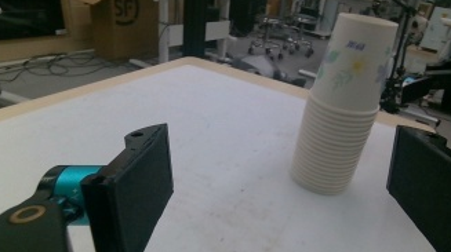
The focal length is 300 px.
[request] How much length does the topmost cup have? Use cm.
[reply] Around 8.0 centimeters.
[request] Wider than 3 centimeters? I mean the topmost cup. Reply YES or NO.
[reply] YES.
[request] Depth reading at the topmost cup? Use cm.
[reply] Around 26.5 centimeters.
